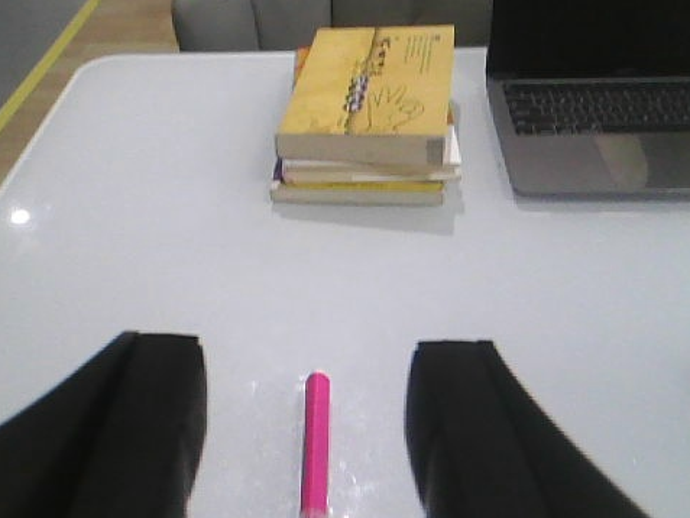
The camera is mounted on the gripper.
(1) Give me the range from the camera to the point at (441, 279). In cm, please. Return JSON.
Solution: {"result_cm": 55.7}
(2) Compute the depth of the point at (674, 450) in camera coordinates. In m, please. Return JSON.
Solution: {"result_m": 0.443}
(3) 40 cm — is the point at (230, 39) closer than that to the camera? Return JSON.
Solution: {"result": false}
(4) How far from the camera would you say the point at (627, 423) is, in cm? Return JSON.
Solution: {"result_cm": 45.8}
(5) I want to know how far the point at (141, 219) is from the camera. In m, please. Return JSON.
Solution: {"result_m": 0.618}
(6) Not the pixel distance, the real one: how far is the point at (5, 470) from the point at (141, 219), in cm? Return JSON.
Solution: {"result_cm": 56.6}
